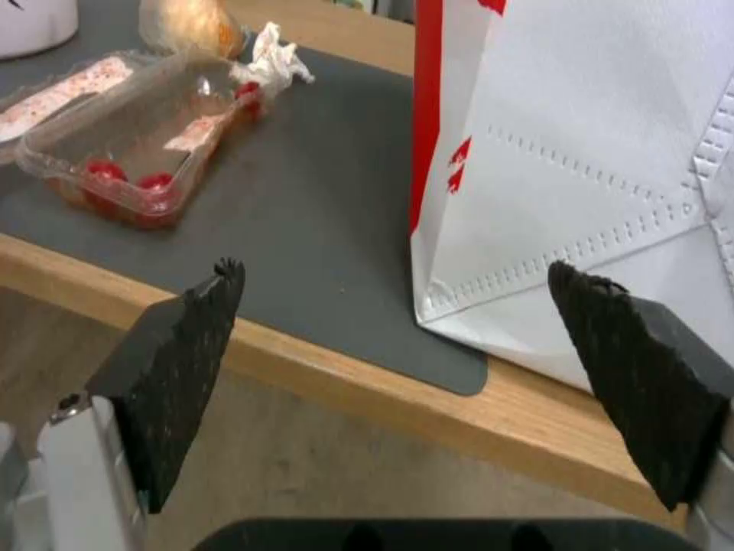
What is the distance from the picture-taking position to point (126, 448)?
0.235 ft

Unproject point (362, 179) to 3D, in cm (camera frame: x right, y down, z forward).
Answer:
(-0.5, -6.4, 33.1)

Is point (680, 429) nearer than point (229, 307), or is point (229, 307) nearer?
point (680, 429)

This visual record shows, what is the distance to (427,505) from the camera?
937 millimetres

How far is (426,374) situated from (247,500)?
0.819 metres

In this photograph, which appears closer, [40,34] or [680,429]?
[680,429]

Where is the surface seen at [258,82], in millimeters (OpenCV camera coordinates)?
(-115, -151, 388)

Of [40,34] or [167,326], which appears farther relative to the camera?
[40,34]

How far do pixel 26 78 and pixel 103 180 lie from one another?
215 millimetres

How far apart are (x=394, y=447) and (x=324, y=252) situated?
84.6 cm

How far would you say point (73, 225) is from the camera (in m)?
0.240

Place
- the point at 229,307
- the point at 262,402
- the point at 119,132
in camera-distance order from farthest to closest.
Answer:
the point at 262,402 → the point at 119,132 → the point at 229,307

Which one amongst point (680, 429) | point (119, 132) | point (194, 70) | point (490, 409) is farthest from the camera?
point (194, 70)

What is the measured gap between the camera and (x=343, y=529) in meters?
0.046

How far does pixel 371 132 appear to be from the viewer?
391 millimetres

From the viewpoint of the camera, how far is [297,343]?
0.214 meters

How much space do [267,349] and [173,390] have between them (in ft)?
0.422

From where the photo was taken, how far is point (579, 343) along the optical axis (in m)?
0.110

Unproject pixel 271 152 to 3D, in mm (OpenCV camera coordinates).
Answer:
(-87, -83, 334)

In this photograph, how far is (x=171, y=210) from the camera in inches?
9.16

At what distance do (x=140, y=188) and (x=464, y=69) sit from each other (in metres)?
0.194

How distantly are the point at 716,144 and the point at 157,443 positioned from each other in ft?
0.666

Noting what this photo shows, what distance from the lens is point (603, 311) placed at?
0.330ft
